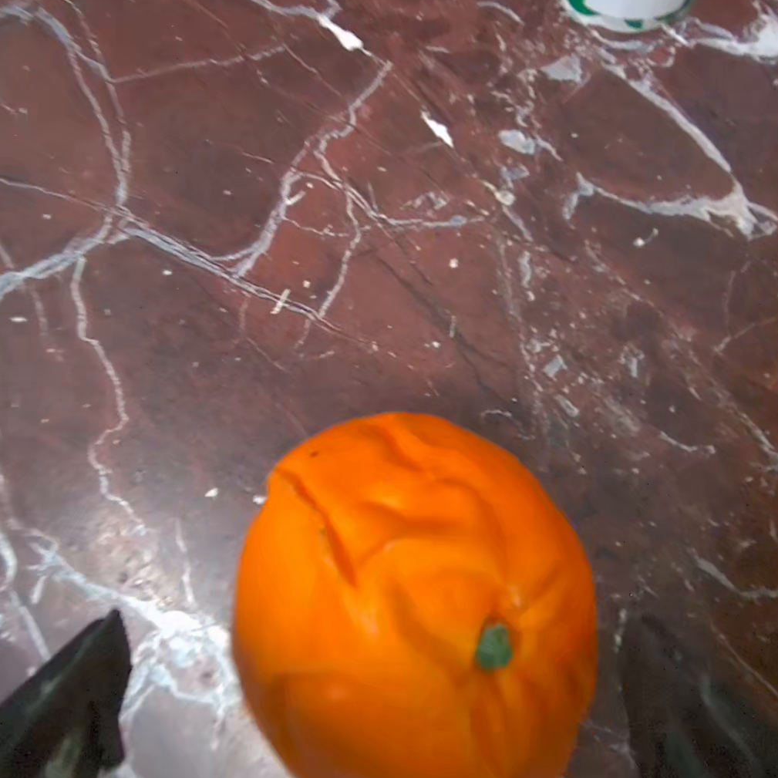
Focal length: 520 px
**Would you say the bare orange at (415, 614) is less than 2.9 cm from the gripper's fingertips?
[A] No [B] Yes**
[B] Yes

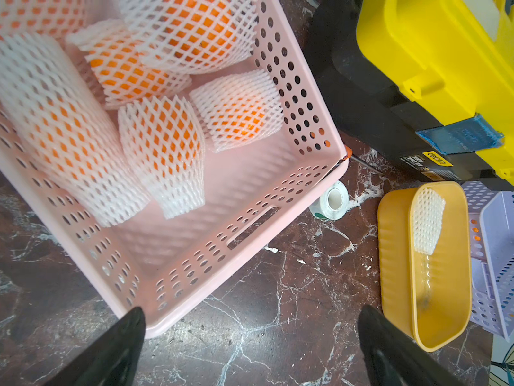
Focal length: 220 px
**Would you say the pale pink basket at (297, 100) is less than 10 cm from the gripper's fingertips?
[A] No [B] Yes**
[A] No

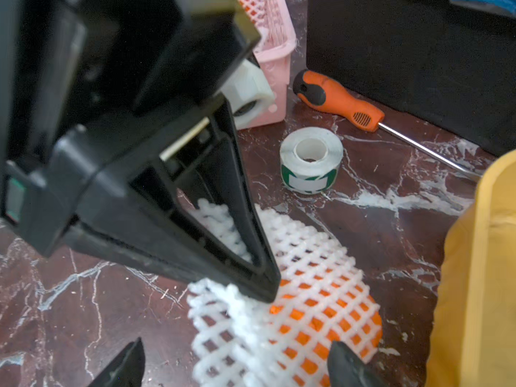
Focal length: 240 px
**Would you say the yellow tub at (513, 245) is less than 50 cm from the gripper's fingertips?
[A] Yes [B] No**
[A] Yes

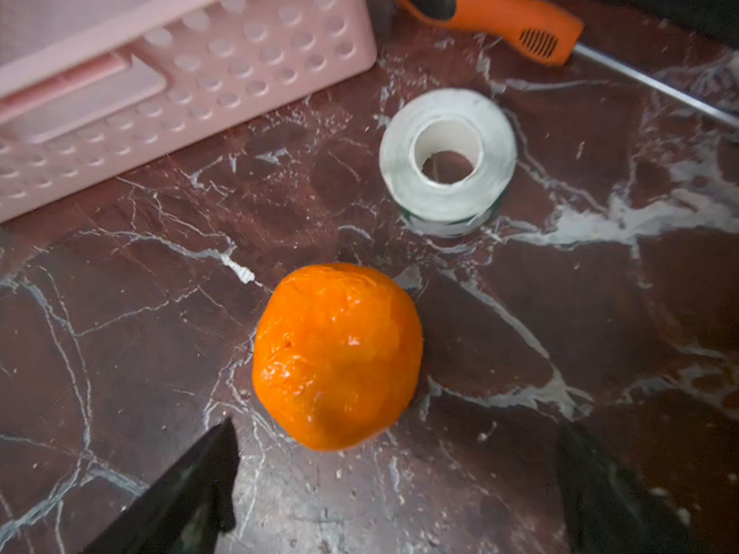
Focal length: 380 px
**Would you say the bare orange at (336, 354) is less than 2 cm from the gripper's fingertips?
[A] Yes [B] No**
[B] No

